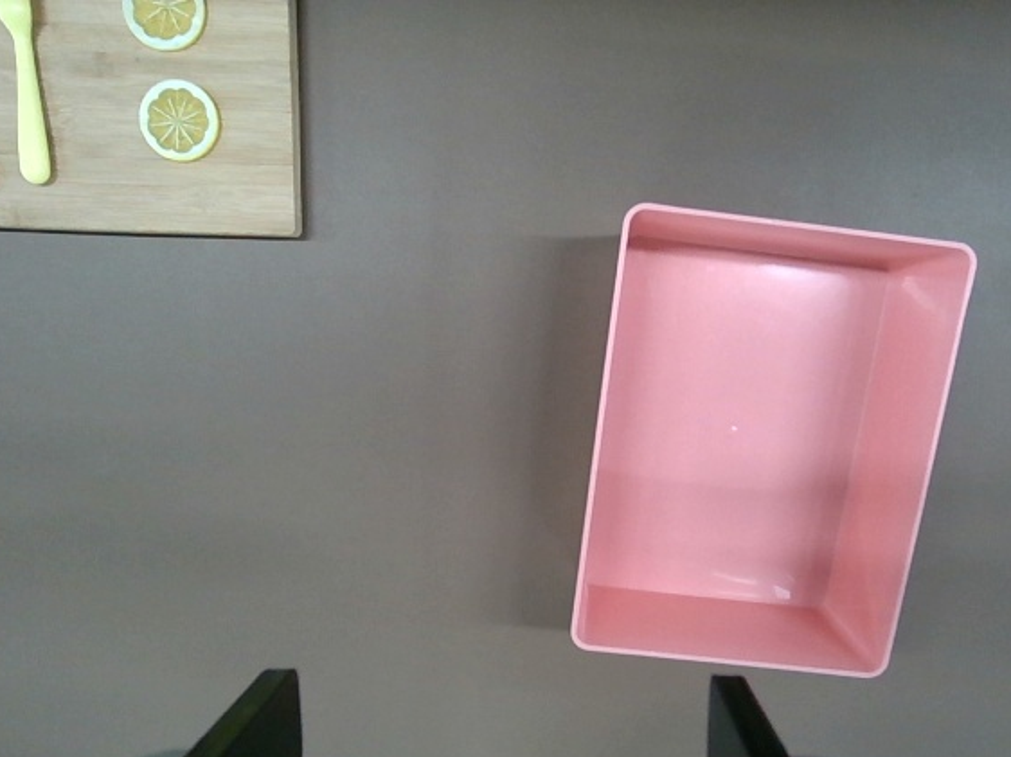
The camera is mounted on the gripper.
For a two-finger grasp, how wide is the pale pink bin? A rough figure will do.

around 254 mm

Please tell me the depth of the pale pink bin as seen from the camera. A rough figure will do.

around 585 mm

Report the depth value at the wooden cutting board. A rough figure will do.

around 540 mm

